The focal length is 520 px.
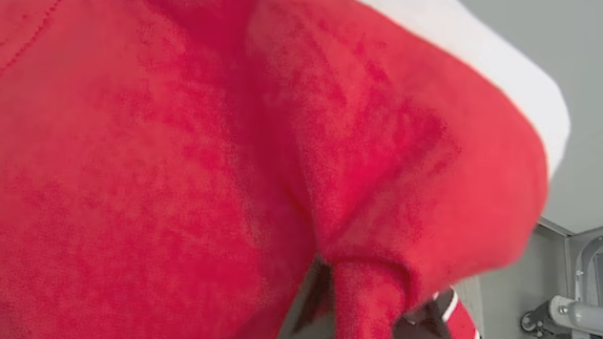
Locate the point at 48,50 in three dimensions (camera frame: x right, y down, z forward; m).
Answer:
(-0.070, -0.033, 0.157)

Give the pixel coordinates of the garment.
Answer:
(68, 224)

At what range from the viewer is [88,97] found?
0.492ft

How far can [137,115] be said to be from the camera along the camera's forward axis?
0.148 metres

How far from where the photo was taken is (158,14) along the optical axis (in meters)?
0.164

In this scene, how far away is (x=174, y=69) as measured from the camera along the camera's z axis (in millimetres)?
155

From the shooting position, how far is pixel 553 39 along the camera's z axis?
1.697 feet

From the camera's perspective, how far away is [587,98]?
1.897ft

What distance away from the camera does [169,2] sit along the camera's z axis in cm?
16.2

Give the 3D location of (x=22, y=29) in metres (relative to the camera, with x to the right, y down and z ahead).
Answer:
(-0.078, -0.039, 0.161)

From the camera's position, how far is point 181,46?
15.8 cm
